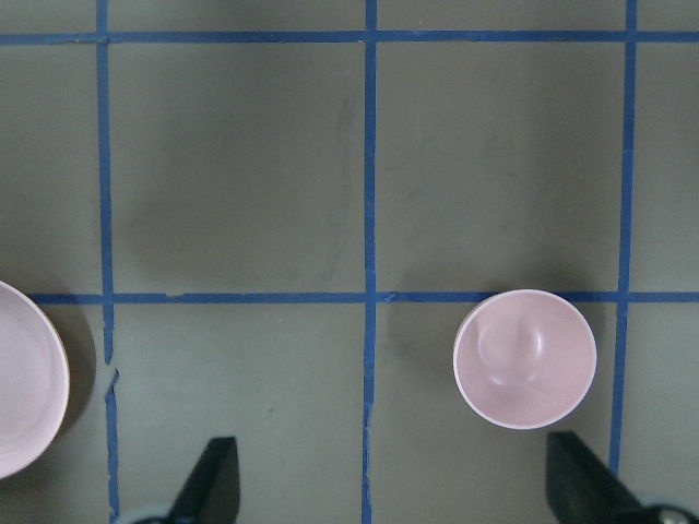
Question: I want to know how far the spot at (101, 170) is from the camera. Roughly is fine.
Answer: About 46 cm

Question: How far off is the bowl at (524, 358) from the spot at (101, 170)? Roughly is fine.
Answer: About 43 cm

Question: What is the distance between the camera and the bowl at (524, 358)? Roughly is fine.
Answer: About 47 cm

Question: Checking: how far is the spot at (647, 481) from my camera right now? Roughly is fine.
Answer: About 48 cm

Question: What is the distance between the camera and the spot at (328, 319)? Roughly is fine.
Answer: About 47 cm

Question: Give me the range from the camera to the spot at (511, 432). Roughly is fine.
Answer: About 48 cm

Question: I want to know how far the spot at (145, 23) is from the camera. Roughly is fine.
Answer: About 45 cm

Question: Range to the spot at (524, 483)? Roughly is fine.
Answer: About 48 cm

